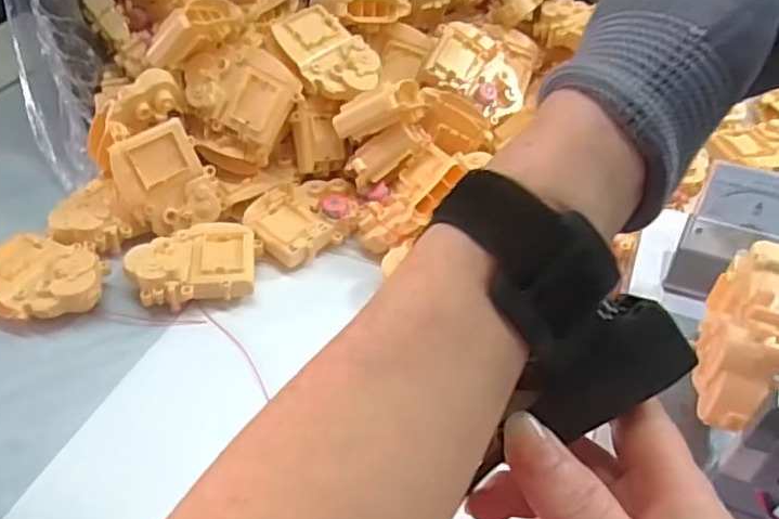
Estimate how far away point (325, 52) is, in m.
0.54
